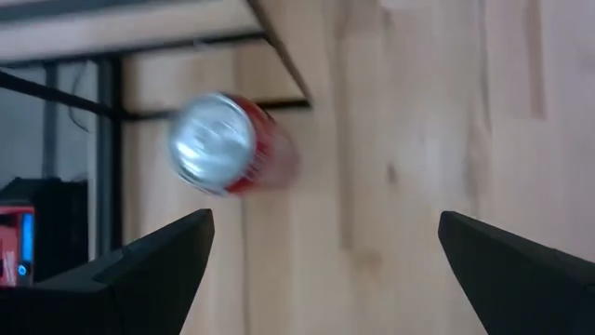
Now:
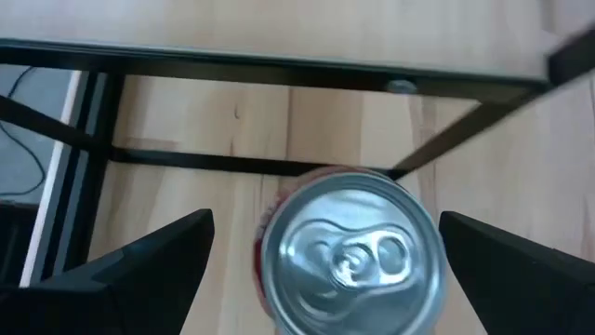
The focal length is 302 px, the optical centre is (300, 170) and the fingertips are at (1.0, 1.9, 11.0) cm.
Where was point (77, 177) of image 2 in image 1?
[106, 139]
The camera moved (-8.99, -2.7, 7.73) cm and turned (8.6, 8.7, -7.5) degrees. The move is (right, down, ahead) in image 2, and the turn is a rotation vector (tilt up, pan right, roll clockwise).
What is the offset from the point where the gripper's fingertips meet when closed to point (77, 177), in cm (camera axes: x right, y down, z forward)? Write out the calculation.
Match in image 1: (106, 139)
Lens distortion: small
Corrected for the turn = (106, 139) rotated by (-8.6, -8.7, 7.5) degrees = (40, 152)
Disparity in x = 40 - 77 = -37 px
Pixels from centre = 40 - 300 = -260 px
Depth = (focal length * move right - pixels from centre * move ahead) / disparity = (302 * (-8.99) - (-260) * 7.73) / (-37) = (-2714.98 - (-2009.8)) / (-37) = -705.18 / (-37) = 19.1 cm
Right of the camera ≈ -14.2 cm
Down from the camera ≈ 0.4 cm
From the fingertips = (right, down, depth) - fingertips = (-14.2, 0.4, 19.1) - (1.0, 1.9, 11.0) = (-15.2, -1.5, 8.1) cm
Between the fingers? no
